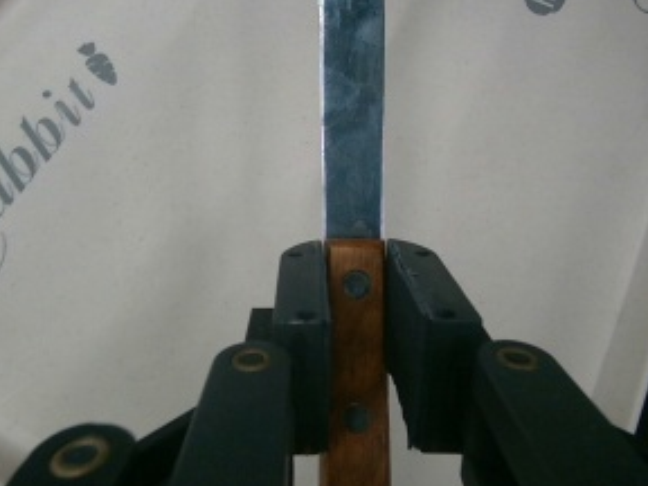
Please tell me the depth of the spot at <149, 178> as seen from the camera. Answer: Estimated at 16.6 cm.
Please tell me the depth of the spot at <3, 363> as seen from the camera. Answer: Estimated at 14.3 cm.
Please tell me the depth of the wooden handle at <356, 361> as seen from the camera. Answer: Estimated at 9.1 cm.
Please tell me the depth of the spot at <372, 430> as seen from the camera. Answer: Estimated at 8.8 cm.
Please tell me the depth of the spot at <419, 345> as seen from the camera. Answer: Estimated at 7.5 cm.
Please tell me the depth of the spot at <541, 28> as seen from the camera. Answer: Estimated at 21.0 cm.
